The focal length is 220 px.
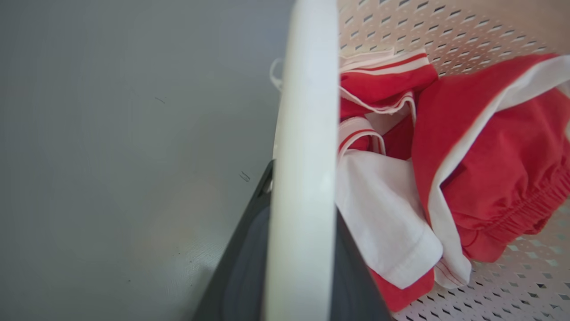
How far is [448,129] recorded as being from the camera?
0.133m

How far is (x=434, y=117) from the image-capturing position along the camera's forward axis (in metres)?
0.146

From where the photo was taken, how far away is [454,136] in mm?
127

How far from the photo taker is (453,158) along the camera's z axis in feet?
0.411

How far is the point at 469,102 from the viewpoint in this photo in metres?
0.129

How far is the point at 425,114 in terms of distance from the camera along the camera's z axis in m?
0.154

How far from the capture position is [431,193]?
13.1cm

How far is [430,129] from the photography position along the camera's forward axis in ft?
0.475
